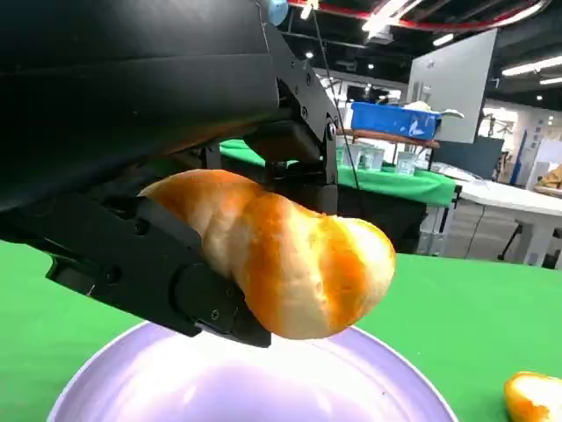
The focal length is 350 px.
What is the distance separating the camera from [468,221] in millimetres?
3453

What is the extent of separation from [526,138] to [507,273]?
5746mm

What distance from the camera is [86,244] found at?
7.4cm

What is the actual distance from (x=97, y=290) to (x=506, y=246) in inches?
130.53

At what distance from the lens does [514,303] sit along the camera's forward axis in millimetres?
389

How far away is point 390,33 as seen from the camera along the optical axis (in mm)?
5385

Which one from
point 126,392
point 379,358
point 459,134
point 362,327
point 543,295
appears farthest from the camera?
point 459,134

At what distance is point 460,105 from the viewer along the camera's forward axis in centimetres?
115.8

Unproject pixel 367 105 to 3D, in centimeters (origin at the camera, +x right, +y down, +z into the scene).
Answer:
(22.0, -29.0, 93.0)

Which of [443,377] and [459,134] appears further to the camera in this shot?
[459,134]

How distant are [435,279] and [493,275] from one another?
4.08 inches

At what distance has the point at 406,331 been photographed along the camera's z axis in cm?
30.5

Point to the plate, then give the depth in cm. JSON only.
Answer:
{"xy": [255, 387], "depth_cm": 21.1}

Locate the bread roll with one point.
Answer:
(290, 255)

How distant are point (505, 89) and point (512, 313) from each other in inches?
236.09

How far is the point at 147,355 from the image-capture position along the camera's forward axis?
216 mm

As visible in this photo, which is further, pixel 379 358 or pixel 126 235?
pixel 379 358

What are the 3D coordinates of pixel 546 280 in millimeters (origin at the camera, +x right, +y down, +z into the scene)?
(363, 96, 476)

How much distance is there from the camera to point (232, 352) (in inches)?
9.35
